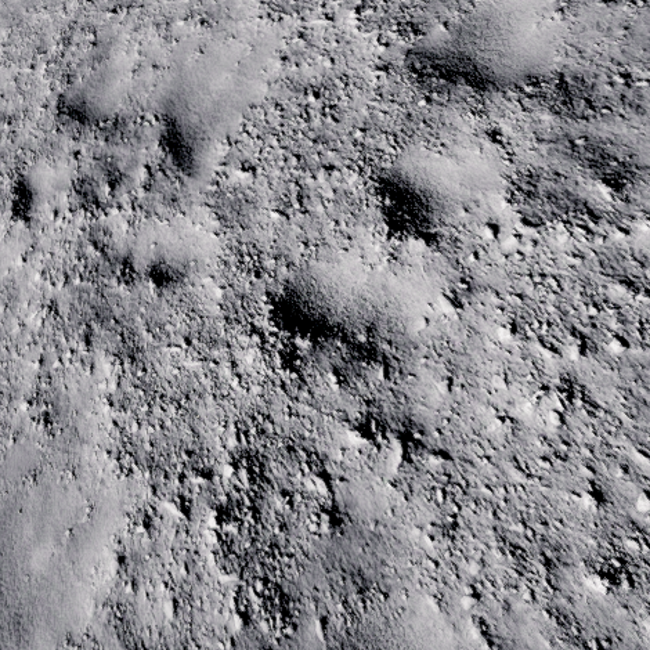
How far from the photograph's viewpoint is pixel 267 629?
250 centimetres

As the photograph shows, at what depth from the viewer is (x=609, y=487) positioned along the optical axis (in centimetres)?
213

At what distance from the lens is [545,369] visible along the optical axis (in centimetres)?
238

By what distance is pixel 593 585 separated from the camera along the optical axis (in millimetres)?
2053

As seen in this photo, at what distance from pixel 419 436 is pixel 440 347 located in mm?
525

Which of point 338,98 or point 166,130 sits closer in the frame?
point 338,98

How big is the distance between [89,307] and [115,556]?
197 centimetres

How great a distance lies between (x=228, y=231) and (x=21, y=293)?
2.25 meters

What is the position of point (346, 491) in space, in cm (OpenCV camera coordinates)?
(13, 95, 258)

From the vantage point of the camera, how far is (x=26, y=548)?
3.26 m

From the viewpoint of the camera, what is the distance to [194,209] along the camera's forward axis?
372 centimetres

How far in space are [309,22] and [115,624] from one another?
485 cm

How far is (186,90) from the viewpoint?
4261 millimetres

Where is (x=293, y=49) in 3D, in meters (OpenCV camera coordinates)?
(-0.28, -2.49, 3.88)

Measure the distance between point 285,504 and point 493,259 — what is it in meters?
1.93

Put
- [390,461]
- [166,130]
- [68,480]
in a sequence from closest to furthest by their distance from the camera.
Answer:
[390,461]
[68,480]
[166,130]

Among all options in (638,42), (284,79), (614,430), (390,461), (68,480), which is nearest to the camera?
(614,430)

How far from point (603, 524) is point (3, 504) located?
4014 mm

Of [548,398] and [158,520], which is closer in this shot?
[548,398]

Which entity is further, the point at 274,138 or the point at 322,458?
the point at 274,138

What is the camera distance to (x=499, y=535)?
224 cm

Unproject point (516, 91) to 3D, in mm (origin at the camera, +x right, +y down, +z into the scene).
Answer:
(1312, -1601, 2933)

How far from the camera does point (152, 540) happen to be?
292 centimetres
